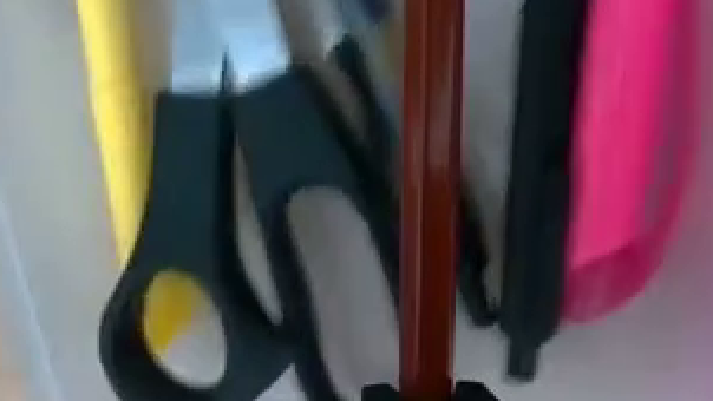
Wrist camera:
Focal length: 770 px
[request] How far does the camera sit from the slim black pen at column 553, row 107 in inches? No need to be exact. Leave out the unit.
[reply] 4
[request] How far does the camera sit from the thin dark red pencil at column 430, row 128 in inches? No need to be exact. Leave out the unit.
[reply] 4
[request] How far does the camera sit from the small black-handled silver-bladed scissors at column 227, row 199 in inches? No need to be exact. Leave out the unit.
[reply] 6
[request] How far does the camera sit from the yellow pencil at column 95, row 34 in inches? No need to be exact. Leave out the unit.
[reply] 6
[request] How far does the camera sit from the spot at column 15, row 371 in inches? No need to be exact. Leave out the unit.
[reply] 9
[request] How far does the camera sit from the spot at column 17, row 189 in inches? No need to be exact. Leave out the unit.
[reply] 7
